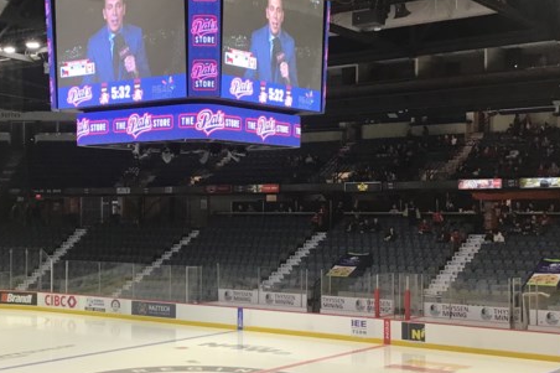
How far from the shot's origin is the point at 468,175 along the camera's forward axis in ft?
89.9

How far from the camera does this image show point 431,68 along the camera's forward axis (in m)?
27.9

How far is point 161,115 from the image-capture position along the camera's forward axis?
1411cm

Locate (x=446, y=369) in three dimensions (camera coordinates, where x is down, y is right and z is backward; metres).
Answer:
(3.82, 3.45, -17.70)

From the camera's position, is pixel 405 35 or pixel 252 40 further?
pixel 405 35

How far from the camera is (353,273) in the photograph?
81.5 ft

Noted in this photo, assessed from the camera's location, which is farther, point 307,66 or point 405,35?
point 405,35

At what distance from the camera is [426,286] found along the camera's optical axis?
21543 millimetres

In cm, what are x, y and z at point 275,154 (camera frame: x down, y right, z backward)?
(-130, -19, -3427)

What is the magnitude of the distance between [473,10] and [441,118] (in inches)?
549

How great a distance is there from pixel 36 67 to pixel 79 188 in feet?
27.0

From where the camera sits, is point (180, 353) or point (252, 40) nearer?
point (252, 40)

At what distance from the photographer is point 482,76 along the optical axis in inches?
964

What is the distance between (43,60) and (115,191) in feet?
39.5

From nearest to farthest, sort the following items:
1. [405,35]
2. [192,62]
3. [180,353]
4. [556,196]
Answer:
[192,62] < [180,353] < [405,35] < [556,196]

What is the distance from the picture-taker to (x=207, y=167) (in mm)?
35214

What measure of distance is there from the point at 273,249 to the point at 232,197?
9060mm

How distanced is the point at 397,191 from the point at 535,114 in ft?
18.9

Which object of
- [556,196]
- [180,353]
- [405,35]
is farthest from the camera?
[556,196]

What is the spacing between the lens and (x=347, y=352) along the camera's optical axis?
19.8 metres

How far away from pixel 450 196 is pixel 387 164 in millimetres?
2618

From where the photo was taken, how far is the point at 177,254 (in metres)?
29.8

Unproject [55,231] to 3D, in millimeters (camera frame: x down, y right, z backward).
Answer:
(1861, -9393, -34541)
